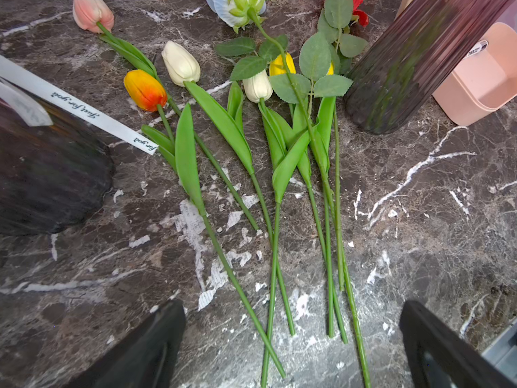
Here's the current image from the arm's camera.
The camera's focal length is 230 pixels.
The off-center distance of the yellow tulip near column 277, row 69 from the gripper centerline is 1.8 cm to the left.
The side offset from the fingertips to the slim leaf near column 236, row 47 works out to 7.0 cm to the left.
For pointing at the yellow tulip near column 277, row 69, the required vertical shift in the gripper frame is up.
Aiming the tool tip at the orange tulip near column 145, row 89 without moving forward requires 15.4 cm to the left and 6.0 cm up.
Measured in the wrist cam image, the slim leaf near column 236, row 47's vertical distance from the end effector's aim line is 10.0 cm up.
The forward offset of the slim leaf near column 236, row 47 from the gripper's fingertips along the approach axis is 27.3 cm.
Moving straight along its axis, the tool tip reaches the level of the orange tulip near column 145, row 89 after 19.5 cm.
